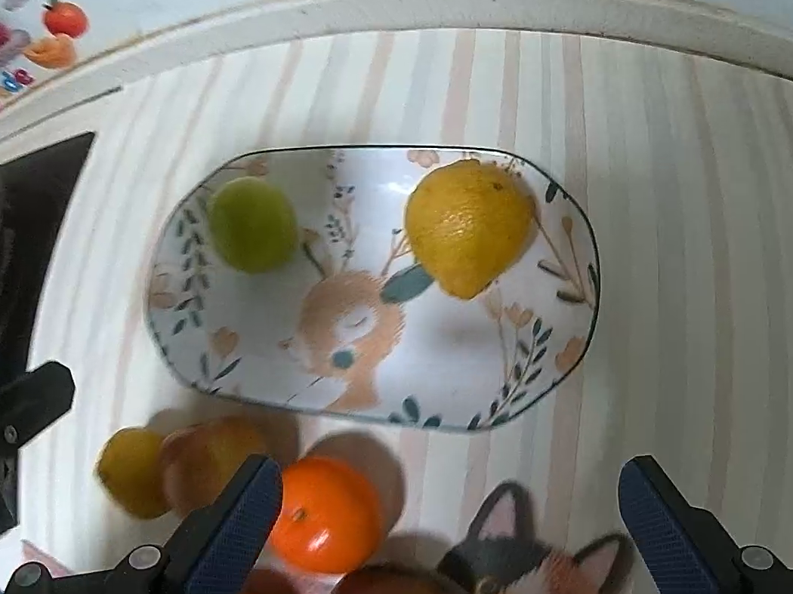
The oval flower-print plate at 269,364 stays where it is. Does the yellow lemon need to be moved left or right to reach it?
left
Down or up in the picture: which way must the yellow lemon go to end up at the oval flower-print plate at 269,364?
down
Is the yellow lemon narrower than a width of 3 cm?
nope
